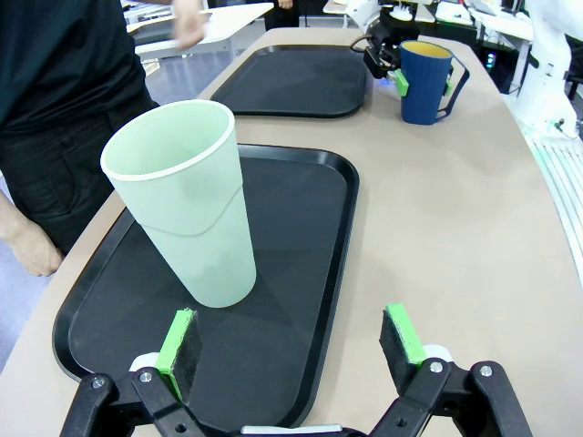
Q: What's the distance from my viewpoint to the tumbler at (187, 213)? Tell me briefly.
A: That's 18.2 cm.
Q: How far off is point (283, 266) from whoever took this picture? Tell me briefly.
A: It's 31.0 cm away.
Q: If I'm looking through this camera, how far away is point (36, 369)? Tell me briefly.
A: 24.3 cm from the camera.
Q: From this vantage point, how far off is point (333, 325)? Tell me briefly.
A: It's 26.9 cm away.
Q: Quick sanity check: point (10, 285) more than 300 cm out from the camera?
A: No.
Q: Which is closer: point (309, 416), point (187, 77)? Tell me briefly.
A: Point (309, 416) is closer to the camera.
